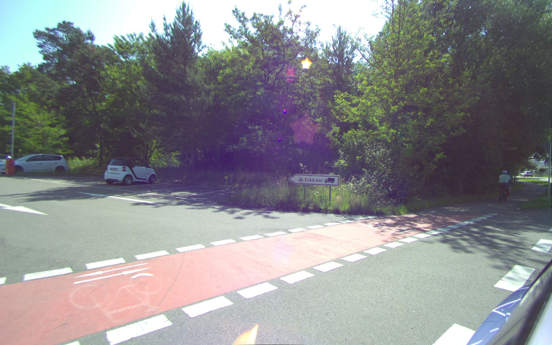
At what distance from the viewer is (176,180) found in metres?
19.0

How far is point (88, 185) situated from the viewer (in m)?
15.0

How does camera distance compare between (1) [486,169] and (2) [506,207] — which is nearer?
(2) [506,207]

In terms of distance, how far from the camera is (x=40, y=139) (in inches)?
1044

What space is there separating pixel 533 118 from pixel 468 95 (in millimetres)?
6228

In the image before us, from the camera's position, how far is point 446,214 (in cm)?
1052

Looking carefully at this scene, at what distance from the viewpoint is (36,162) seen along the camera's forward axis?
68.8 ft

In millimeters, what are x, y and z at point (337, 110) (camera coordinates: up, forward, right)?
(3961, 19968, 4578)

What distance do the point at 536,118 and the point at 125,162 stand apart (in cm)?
2392

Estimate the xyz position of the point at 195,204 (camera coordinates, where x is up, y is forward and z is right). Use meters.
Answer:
(-1.28, 10.65, -2.86)

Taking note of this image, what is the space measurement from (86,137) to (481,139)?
1192 inches

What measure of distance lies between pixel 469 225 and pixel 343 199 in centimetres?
377

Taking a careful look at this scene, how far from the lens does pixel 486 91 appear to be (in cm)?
1612

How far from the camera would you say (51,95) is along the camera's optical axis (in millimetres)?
24705

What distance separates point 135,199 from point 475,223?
11.8m

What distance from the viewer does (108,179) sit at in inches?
657

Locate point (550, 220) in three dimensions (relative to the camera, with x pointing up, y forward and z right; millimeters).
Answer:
(-1565, 9042, 8819)

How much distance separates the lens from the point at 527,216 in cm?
1009

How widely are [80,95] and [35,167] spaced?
6249mm

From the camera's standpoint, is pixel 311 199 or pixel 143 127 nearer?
pixel 311 199

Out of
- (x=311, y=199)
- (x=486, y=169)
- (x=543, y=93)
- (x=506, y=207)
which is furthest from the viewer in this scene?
(x=486, y=169)

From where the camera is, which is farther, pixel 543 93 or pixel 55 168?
pixel 55 168

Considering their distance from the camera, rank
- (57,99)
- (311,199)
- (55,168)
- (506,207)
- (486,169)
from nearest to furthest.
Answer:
(311,199) → (506,207) → (486,169) → (55,168) → (57,99)
